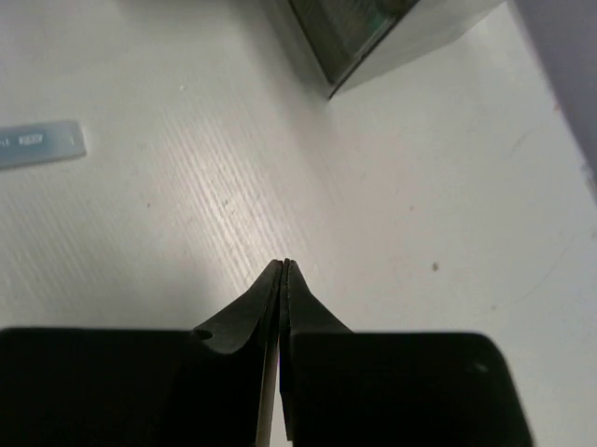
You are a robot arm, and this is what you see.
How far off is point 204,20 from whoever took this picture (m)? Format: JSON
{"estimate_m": 0.276}
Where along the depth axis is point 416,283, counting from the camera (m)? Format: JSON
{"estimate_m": 0.311}
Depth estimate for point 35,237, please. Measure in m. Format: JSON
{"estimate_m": 0.230}
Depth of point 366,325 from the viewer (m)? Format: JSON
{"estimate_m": 0.294}
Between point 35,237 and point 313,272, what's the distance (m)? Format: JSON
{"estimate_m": 0.189}
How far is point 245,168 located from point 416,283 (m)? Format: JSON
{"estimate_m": 0.172}
